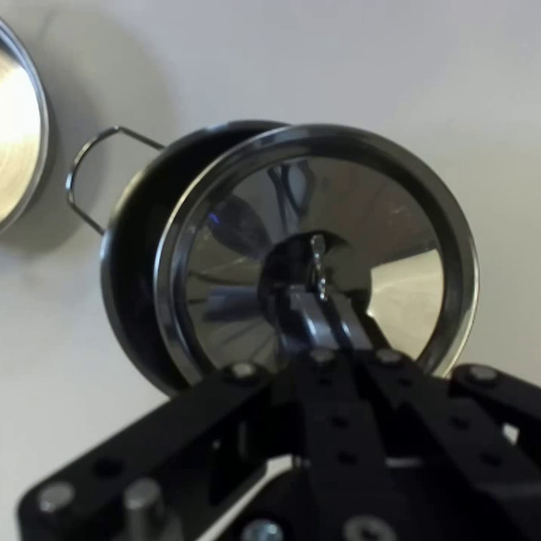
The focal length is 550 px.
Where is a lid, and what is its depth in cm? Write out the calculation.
Pixel: (326, 182)
Opposite edges: (157, 257), (474, 245)
Span in pixels = √((474 − 157)² + (257 − 245)²) = 317 px
Actual span ≈ 10.0 cm
Distance from the camera = focal length × actual span ÷ span in pixels = 550 × 10.0 ÷ 317 = 17.4 cm
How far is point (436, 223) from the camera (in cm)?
17.3
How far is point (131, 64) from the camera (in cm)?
23.1
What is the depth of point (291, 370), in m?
0.129
